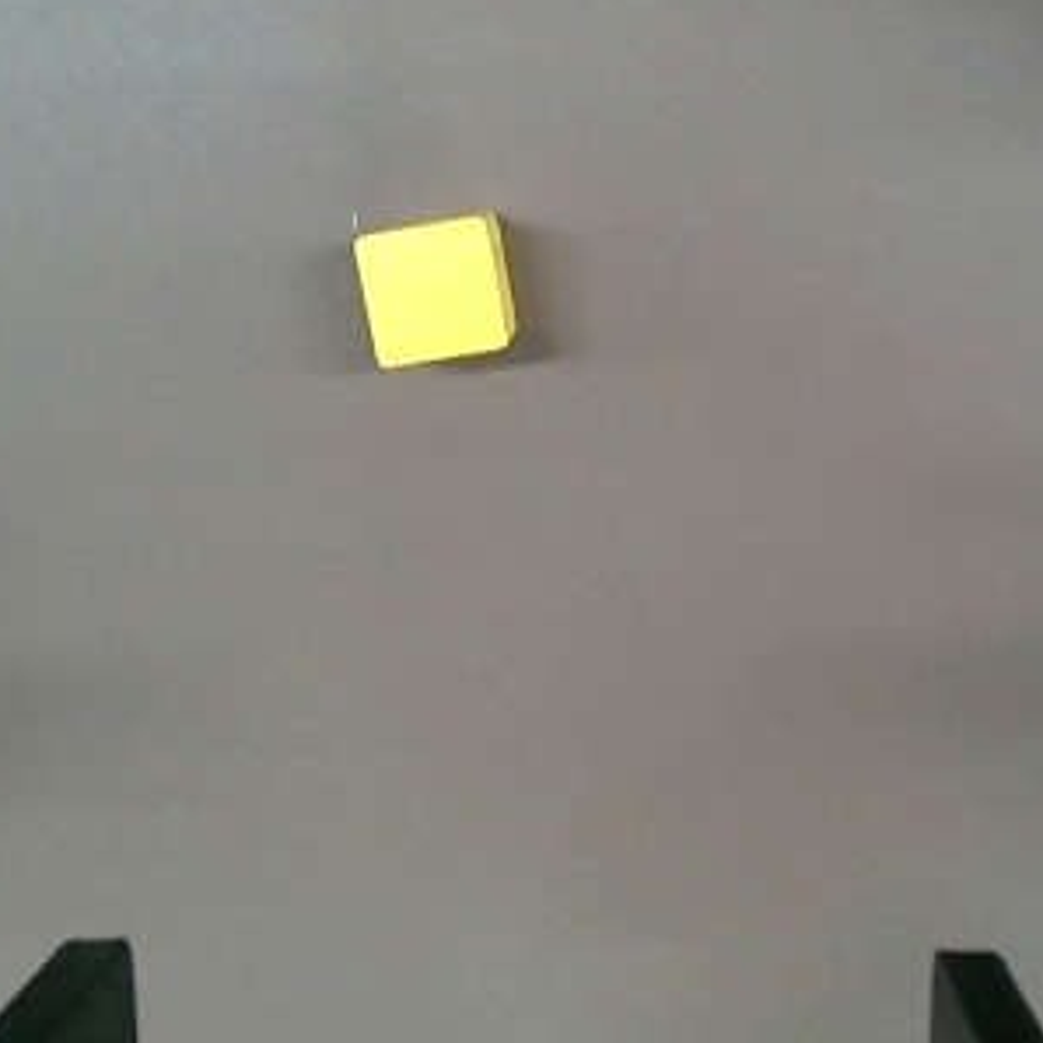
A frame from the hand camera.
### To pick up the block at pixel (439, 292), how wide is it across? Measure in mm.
54mm

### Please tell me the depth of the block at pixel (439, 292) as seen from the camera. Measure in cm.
48.9cm

